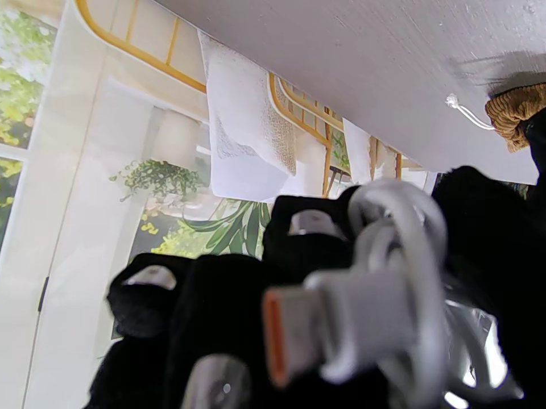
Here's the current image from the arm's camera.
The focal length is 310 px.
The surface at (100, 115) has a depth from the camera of 33.3 cm.
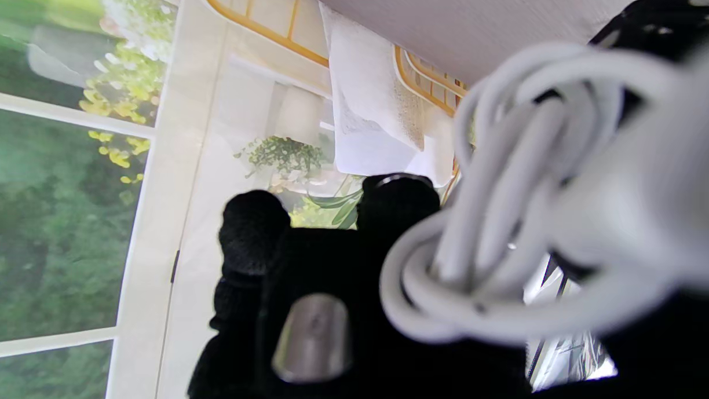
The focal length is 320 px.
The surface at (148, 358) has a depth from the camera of 37.5 cm.
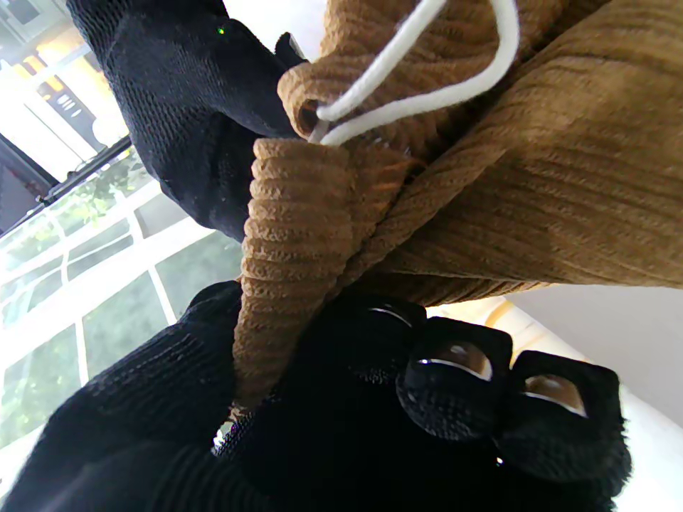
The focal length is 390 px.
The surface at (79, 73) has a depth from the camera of 254.3 cm.
